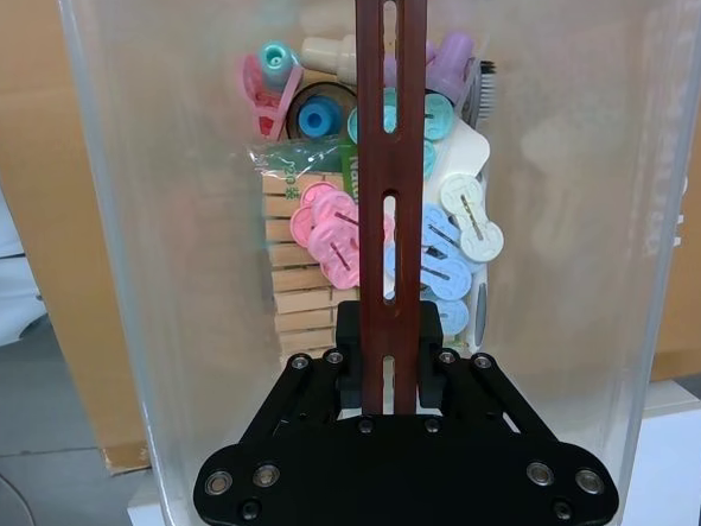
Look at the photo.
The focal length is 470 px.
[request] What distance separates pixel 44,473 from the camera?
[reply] 98.3 cm.
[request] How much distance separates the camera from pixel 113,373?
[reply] 38.0 cm.
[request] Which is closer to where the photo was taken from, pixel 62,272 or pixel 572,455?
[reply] Pixel 572,455.
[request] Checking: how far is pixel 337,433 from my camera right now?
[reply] 12.0 cm.
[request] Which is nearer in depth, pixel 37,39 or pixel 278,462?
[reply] Pixel 278,462.
